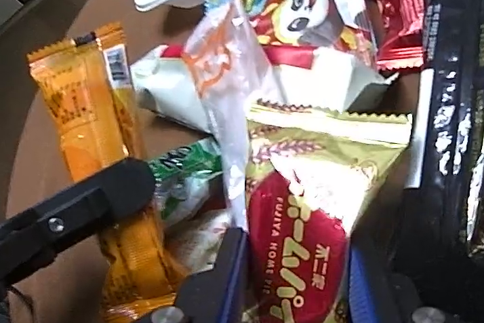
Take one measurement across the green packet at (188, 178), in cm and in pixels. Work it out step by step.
Physical span ≈ 2.9 cm
Edges: (177, 147), (199, 209)
Span in the image = √((199 - 177)² + (209 - 147)²) = 66 px
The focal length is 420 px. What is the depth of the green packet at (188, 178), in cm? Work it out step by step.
Depth = focal length × physical span / span in the image = 420 × 2.9 / 66 = 18.5 cm
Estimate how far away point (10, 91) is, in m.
1.989
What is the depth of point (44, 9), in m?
2.371
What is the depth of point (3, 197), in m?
1.468
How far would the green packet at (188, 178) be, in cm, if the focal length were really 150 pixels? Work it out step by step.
Depth = focal length × physical span / span in the image = 150 × 2.9 / 66 = 6.6 cm
